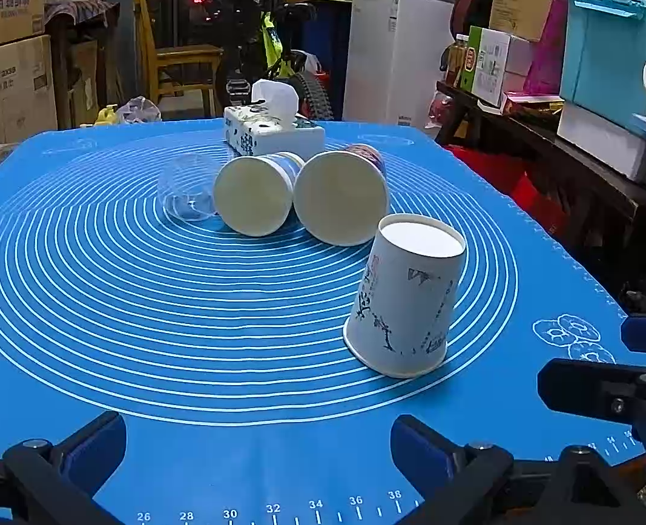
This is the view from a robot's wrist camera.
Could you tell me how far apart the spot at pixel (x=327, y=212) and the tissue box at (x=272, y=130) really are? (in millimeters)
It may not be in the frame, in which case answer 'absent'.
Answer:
181 millimetres
